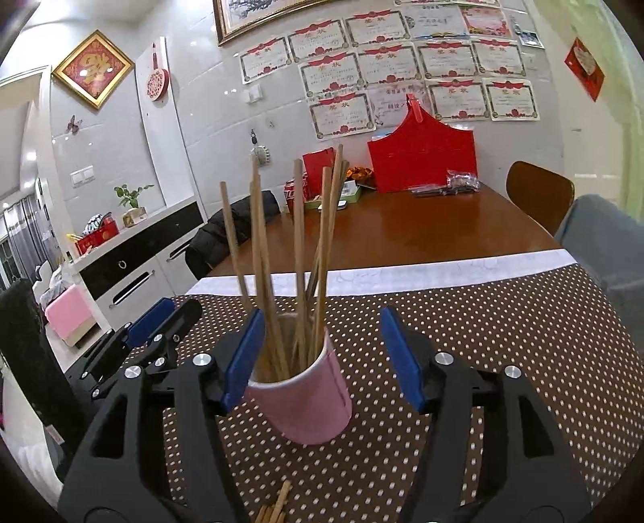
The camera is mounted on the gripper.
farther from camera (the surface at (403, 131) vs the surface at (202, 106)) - The surface at (202, 106)
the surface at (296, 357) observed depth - 8 inches
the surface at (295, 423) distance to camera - 6 inches
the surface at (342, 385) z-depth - 8 inches
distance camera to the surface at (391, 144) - 33 inches
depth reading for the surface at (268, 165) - 48 inches
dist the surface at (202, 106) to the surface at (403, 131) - 44 inches
